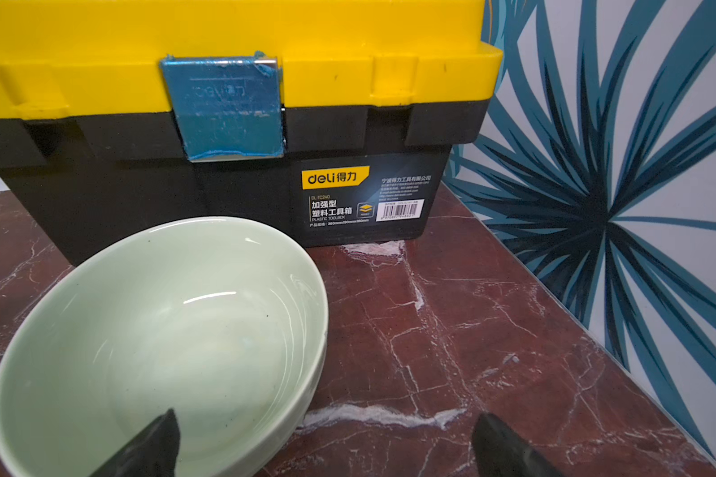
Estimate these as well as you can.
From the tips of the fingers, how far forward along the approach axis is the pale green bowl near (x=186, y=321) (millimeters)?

~115 millimeters.

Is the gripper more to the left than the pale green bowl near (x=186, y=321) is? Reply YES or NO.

NO.

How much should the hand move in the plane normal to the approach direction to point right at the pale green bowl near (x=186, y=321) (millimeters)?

Left 97 millimeters and down 51 millimeters.

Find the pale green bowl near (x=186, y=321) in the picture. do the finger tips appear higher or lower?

Lower.

